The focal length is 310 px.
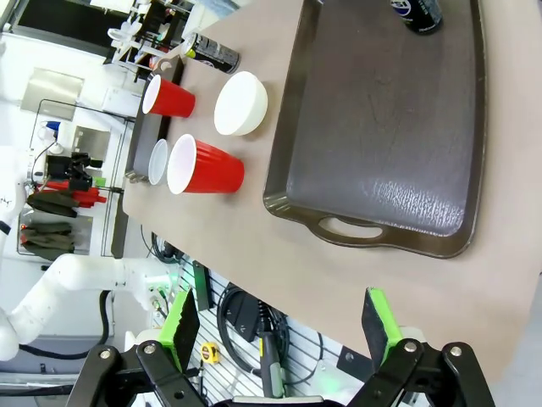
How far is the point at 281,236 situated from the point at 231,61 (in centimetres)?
38.3

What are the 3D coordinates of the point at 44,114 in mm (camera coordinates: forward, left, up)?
(2750, 2632, 1100)

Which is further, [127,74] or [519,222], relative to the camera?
[127,74]

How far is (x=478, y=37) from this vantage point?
24.3cm

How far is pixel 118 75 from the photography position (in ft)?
10.320

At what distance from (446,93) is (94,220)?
4291 mm

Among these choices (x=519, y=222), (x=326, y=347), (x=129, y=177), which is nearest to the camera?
(x=519, y=222)

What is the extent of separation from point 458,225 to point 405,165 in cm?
8.9

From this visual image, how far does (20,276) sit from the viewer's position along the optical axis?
3.201 metres

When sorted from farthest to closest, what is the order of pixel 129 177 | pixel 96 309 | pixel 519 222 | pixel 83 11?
pixel 96 309
pixel 83 11
pixel 129 177
pixel 519 222

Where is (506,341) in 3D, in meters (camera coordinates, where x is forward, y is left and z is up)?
(0.209, -0.220, -0.123)

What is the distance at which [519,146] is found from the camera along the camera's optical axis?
22.3cm

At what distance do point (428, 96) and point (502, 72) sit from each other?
0.093 metres

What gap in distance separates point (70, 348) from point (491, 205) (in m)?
5.250

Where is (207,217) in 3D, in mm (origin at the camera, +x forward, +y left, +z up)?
(606, 128, -15)

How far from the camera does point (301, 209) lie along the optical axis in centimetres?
41.7

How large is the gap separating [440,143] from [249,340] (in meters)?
0.581

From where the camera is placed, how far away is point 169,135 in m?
0.821

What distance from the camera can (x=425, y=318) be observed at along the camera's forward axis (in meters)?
0.277

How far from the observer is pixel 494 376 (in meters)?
0.208

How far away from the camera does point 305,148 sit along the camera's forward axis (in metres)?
0.428

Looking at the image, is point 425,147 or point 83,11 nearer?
point 425,147
